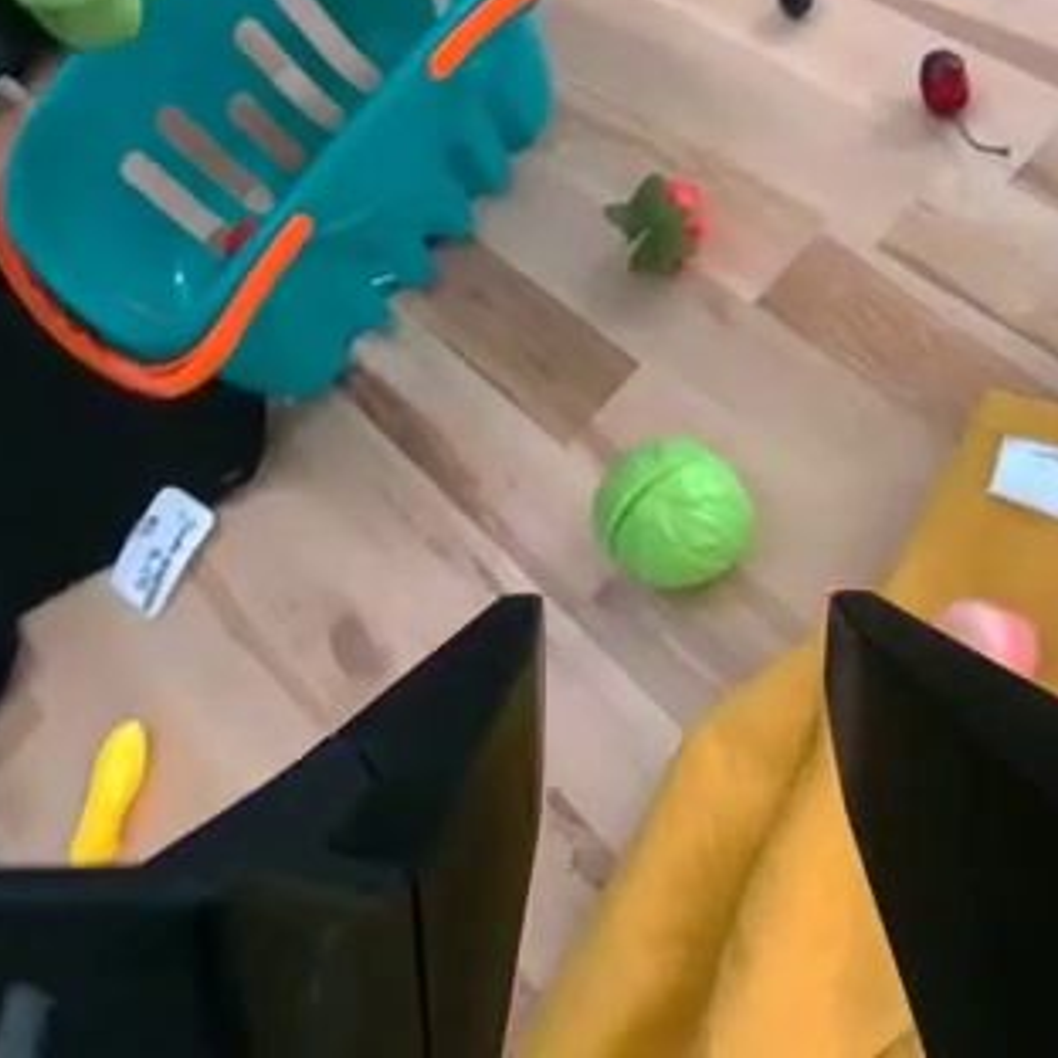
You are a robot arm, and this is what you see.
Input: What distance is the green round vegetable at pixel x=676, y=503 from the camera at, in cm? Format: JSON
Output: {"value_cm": 35.3}
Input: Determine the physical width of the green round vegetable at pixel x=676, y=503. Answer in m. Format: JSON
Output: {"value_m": 0.048}
